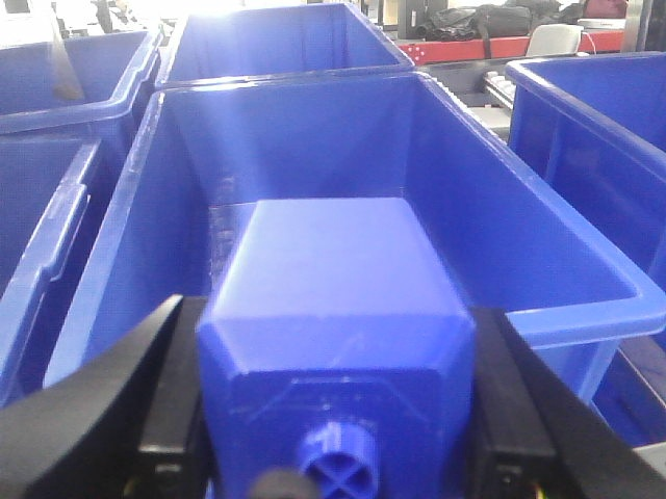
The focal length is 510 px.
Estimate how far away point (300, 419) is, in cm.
7.4
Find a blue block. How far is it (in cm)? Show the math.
Position in the image: (336, 338)
Edges: (200, 348), (472, 348)
Span in the image = 472 - 200 = 272 px
Physical span: about 4.1 cm
Depth = focal length * physical span / span in the image = 510 * 4.1 / 272 = 7.7 cm
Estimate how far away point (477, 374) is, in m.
0.086
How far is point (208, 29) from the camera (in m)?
1.046
